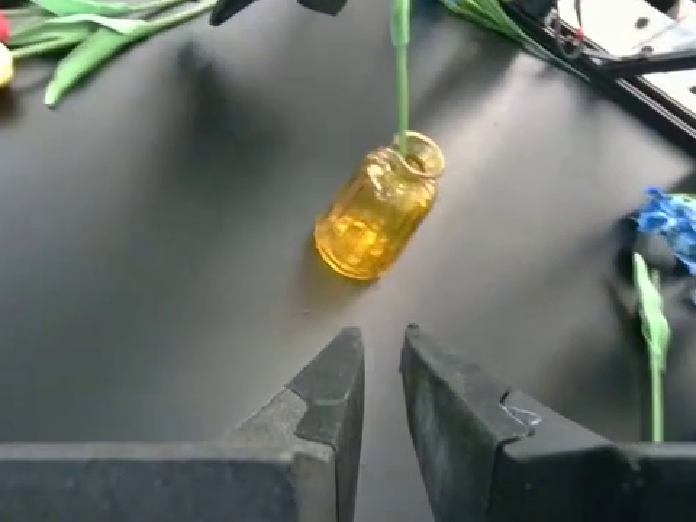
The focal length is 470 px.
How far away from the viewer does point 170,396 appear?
0.898 ft

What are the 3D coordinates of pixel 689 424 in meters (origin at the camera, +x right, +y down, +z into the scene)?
(0.306, 0.146, 0.419)

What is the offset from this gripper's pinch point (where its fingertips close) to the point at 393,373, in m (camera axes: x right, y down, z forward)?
(0.023, 0.060, 0.226)

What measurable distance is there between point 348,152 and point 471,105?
0.193 metres

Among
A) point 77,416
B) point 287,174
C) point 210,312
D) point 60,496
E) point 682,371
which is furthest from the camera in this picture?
point 682,371

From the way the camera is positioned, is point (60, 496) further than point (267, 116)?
No

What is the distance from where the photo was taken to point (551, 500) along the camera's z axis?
1.82 inches

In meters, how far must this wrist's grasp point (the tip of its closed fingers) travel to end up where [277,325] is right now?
0.219

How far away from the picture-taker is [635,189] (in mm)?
574

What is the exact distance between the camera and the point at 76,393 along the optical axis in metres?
0.257

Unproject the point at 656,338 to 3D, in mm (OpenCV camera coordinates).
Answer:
(287, 72, 436)

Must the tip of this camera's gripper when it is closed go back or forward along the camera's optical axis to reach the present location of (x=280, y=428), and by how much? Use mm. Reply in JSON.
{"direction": "back", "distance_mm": 49}

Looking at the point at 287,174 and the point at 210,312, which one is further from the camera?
the point at 287,174

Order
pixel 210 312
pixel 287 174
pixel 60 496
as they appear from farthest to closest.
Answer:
pixel 287 174
pixel 210 312
pixel 60 496

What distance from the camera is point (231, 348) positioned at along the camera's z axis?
30.0 cm

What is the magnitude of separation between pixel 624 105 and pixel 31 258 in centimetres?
74.1

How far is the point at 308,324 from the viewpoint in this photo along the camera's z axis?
32.8 centimetres

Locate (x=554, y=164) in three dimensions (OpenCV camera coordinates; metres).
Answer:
(0.235, -0.110, 0.536)

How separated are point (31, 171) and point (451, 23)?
1.686 feet

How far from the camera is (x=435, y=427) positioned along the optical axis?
0.081 meters

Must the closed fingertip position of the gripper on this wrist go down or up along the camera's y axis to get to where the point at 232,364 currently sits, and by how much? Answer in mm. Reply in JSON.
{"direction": "down", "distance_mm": 45}

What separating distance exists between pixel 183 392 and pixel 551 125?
517mm

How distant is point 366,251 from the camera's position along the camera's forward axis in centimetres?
32.8

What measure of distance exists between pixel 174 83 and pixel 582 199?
0.434m

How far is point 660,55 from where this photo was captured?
0.640 m

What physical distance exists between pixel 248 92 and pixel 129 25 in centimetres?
10.9

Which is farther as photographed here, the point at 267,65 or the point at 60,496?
the point at 267,65
